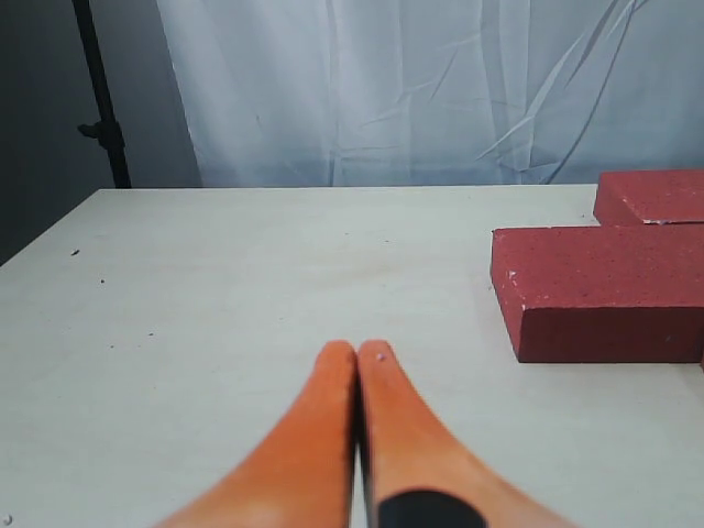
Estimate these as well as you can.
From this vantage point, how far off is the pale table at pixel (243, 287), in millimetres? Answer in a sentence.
The range from the camera to the pale table at pixel (243, 287) is 507 millimetres.

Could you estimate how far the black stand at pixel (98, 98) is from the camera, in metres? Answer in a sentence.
The estimated depth of the black stand at pixel (98, 98) from the camera is 0.731 metres.

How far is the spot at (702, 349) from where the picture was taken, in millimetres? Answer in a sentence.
Looking through the camera, the spot at (702, 349) is about 389 millimetres away.

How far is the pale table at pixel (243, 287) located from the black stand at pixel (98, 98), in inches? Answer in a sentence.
distance from the pale table at pixel (243, 287) to the black stand at pixel (98, 98) is roughly 15.8 inches

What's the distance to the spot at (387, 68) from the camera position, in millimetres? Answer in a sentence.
Relative to the camera, the spot at (387, 68) sits at a depth of 673 millimetres.

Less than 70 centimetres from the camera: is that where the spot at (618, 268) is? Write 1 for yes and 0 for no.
1

